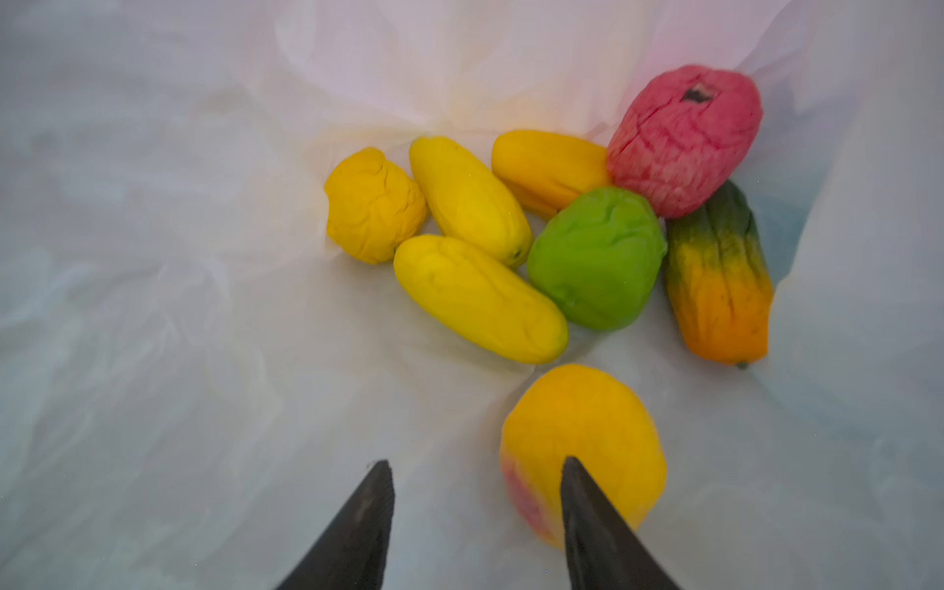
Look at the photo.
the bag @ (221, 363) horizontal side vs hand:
left
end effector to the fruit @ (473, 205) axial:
153 mm
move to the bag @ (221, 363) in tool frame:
171 mm left / 54 mm down / 116 mm forward
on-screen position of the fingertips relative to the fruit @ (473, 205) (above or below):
below
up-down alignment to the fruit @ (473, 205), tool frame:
37 mm up
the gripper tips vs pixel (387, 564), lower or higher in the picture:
higher
